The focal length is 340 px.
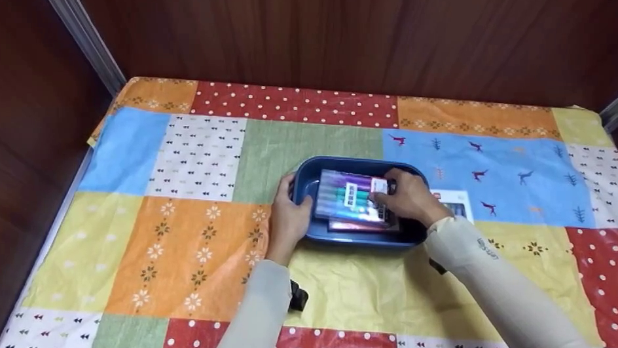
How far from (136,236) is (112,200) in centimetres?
9.4

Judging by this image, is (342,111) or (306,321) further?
(342,111)

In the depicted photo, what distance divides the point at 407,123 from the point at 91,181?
26.50 inches

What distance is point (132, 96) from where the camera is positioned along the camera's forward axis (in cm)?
77.9

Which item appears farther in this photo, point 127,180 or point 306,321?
point 127,180

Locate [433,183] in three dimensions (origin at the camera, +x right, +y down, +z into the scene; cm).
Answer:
(25.5, 1.8, 70.3)

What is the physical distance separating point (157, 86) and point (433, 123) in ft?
2.12

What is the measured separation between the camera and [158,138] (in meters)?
0.73

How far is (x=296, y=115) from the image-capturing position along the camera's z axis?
0.78 meters

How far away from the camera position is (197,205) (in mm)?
665

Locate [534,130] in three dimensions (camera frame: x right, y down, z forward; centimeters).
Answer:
(50.8, -9.8, 77.4)

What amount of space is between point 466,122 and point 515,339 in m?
0.51

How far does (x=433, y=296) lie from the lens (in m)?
0.59

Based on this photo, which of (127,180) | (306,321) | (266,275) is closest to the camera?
(266,275)

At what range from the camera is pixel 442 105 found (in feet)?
2.67

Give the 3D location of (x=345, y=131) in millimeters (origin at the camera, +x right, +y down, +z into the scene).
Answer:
(83, -96, 766)

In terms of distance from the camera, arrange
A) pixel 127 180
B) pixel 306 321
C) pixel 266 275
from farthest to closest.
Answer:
pixel 127 180, pixel 306 321, pixel 266 275

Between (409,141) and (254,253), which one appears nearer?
(254,253)

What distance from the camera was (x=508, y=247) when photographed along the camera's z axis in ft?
2.12

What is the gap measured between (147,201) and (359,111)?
0.49 metres

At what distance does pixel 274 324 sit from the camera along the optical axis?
48.2 centimetres

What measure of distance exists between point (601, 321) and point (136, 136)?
3.051 ft

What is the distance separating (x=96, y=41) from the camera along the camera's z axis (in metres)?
0.72
